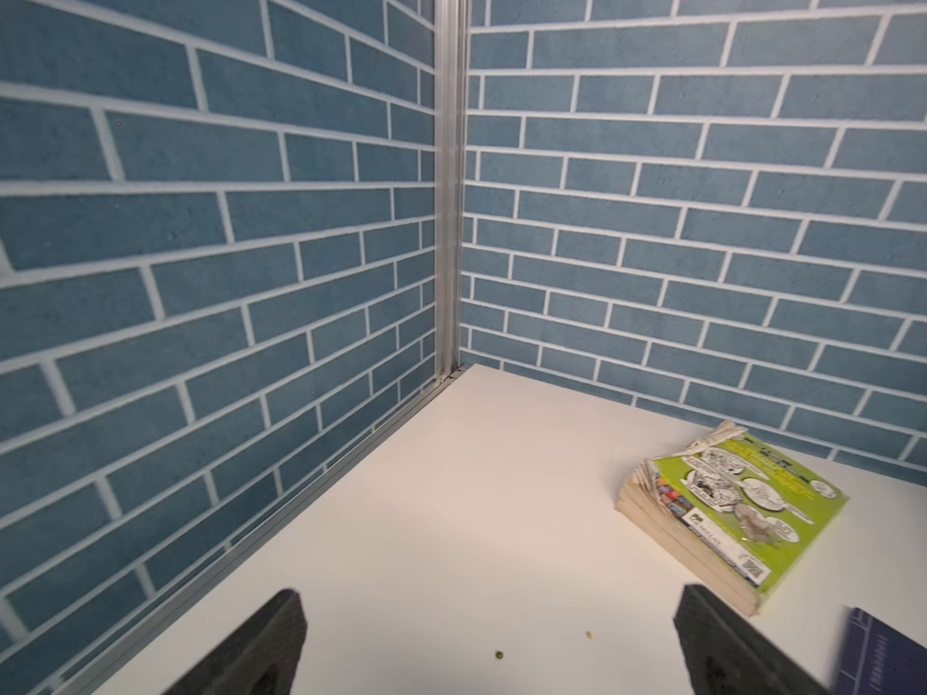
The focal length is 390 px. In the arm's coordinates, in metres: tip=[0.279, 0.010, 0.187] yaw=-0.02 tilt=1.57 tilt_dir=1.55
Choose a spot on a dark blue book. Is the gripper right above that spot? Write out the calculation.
Dark blue book: at (887, 664)
Going straight down, the gripper lands: below the image
Gap right in the image ≈ 0.299 m
Gap up in the image ≈ 0.095 m
Image right, in the arm's axes = (cos(yaw), sin(yaw)) = (cos(-0.02), sin(-0.02)) = (1.000, -0.020)
Image up, in the arm's axes = (-sin(yaw), cos(yaw)) = (0.020, 1.000)
Move = gap right × image right + gap up × image up = 0.299 × (1.000, -0.020) + 0.095 × (0.020, 1.000) = (0.301, 0.089) m
New position = tip + move = (0.279, 0.010) + (0.301, 0.089) = (0.580, 0.099) m
Distance to move = √(0.301² + 0.089²) = 0.314 m
Lined up (within 0.02 m)? 0.314 ≥ 0.02, so no
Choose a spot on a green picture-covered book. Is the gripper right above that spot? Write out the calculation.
Green picture-covered book: at (725, 500)
Going straight down, the gripper lands: below the image
Gap right in the image ≈ 0.232 m
Gap up in the image ≈ 0.208 m
Image right, in the arm's axes = (cos(yaw), sin(yaw)) = (cos(-0.02), sin(-0.02)) = (1.000, -0.020)
Image up, in the arm's axes = (-sin(yaw), cos(yaw)) = (0.020, 1.000)
Move = gap right × image right + gap up × image up = 0.232 × (1.000, -0.020) + 0.208 × (0.020, 1.000) = (0.236, 0.203) m
New position = tip + move = (0.279, 0.010) + (0.236, 0.203) = (0.515, 0.213) m
Distance to move = √(0.236² + 0.203²) = 0.311 m
Lined up (within 0.02 m)? 0.311 ≥ 0.02, so no
